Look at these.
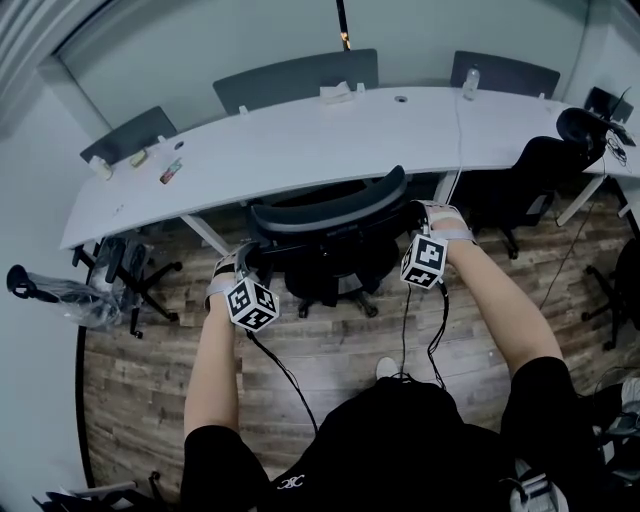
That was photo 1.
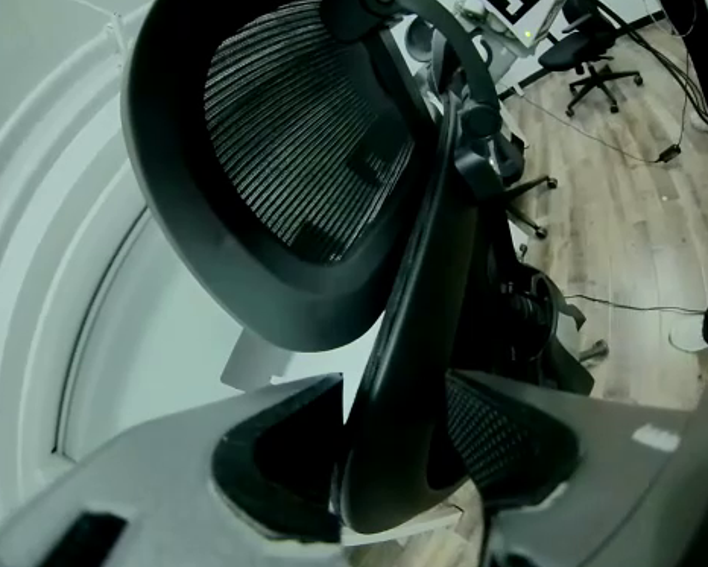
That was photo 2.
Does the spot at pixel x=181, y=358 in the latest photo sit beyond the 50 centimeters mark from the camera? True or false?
True.
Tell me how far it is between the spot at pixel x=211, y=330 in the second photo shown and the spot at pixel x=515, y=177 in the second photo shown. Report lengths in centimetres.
168
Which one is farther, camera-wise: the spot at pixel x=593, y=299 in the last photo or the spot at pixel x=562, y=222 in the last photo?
spot at pixel x=562, y=222 in the last photo
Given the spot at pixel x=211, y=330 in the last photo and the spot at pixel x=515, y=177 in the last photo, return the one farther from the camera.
spot at pixel x=211, y=330 in the last photo
